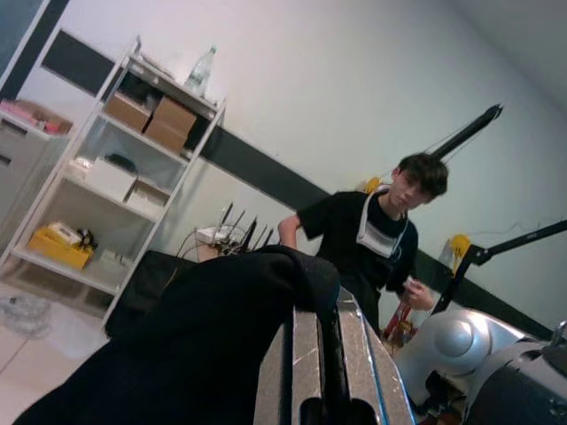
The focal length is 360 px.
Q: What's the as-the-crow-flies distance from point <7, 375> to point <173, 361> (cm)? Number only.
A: 155.4
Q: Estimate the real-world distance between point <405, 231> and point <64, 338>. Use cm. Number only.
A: 153.7
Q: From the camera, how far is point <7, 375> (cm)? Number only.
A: 123.8
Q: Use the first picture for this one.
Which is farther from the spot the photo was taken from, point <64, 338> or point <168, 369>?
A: point <64, 338>
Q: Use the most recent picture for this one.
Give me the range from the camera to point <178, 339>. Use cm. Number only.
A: 11.1
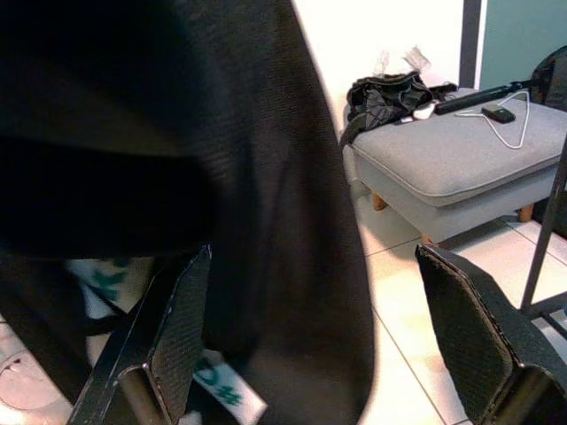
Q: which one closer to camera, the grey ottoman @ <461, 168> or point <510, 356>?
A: point <510, 356>
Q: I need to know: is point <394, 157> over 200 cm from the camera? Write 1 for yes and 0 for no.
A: 0
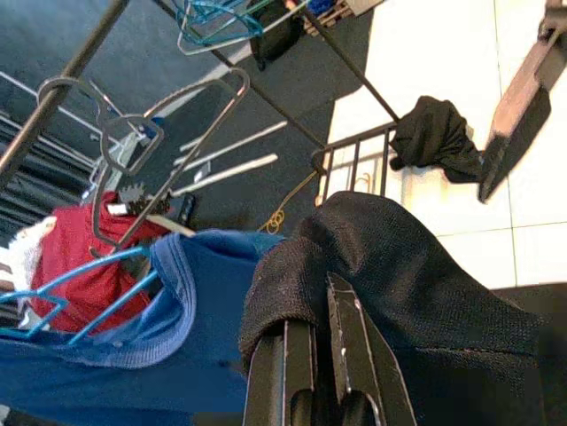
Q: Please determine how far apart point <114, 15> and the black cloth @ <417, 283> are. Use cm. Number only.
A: 62.2
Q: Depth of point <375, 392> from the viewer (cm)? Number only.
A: 6.3
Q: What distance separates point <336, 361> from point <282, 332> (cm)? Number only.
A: 1.4
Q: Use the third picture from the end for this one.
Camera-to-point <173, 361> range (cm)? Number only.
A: 11.0
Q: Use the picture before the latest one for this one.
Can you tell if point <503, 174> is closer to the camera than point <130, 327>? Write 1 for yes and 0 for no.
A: 0
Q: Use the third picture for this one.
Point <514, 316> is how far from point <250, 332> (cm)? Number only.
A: 8.9
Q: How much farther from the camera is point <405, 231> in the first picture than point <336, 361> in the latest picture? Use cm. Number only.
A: 128.6
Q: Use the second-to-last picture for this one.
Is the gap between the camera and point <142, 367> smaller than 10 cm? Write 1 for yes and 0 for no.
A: 1
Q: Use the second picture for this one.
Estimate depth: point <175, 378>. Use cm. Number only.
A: 7.5
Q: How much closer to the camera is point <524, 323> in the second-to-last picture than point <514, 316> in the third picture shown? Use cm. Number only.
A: 4.1
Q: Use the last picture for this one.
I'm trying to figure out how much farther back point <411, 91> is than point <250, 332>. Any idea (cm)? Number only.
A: 114.6
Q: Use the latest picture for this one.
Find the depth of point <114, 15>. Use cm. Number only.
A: 55.0
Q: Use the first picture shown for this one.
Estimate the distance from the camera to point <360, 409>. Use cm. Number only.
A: 7.0
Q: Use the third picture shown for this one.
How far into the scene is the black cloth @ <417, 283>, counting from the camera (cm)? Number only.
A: 11.9
